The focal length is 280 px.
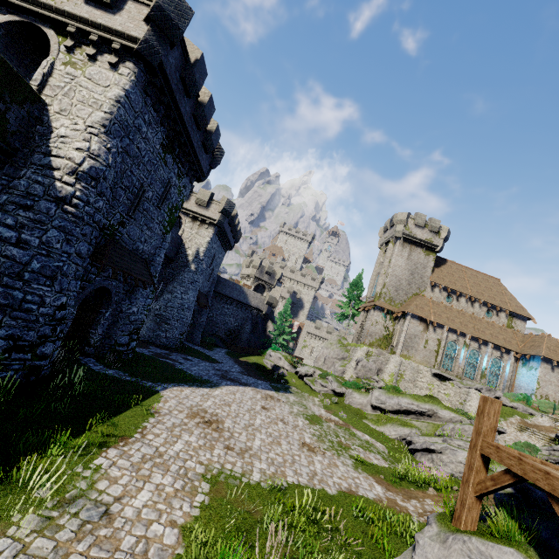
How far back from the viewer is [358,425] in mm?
22188

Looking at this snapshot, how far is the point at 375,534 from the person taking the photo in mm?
8117

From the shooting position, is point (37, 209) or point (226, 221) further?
point (226, 221)

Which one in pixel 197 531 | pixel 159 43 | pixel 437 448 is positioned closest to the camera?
pixel 197 531

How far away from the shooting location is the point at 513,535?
610 cm

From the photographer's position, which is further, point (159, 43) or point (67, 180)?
point (159, 43)

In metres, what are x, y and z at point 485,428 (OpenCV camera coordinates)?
(5.18, 3.75, 7.04)

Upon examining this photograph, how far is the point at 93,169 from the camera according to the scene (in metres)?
11.0

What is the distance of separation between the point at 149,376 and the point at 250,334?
32.6 metres

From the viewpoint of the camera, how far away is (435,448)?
17.9m

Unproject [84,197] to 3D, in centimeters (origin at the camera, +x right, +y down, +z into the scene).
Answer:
(-765, -320, 1095)

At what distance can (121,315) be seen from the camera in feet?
58.0

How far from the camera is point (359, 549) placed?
24.8 ft

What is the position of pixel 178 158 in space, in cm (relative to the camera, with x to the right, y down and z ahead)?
(-640, -768, 1773)

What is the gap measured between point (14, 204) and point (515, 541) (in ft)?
57.2

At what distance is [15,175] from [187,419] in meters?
11.8

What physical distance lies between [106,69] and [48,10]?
3.34 m

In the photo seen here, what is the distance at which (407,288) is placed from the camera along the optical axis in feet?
129

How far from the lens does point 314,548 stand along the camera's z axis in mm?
6992

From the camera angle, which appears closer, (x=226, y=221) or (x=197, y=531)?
(x=197, y=531)

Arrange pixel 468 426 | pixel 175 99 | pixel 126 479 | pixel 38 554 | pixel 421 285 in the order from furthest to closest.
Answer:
pixel 421 285 → pixel 468 426 → pixel 175 99 → pixel 126 479 → pixel 38 554

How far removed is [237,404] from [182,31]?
1865 cm

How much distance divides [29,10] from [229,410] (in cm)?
2009
